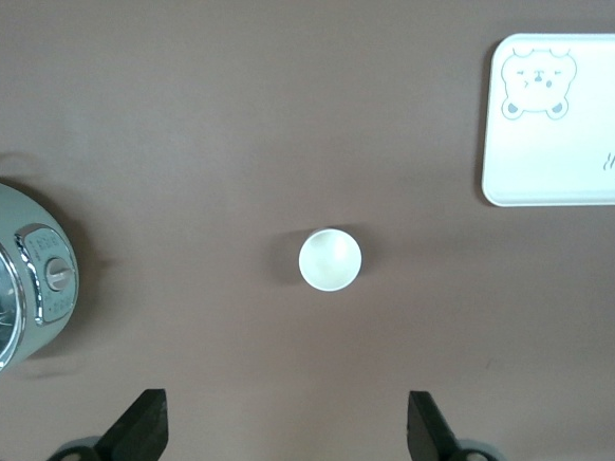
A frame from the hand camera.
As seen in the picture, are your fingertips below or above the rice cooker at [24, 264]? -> below
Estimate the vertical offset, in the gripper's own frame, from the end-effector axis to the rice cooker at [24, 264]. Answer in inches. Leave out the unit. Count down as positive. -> -1.2
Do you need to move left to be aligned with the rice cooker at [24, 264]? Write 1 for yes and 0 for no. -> 1
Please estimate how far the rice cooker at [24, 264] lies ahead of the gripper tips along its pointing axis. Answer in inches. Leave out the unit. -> 11.5
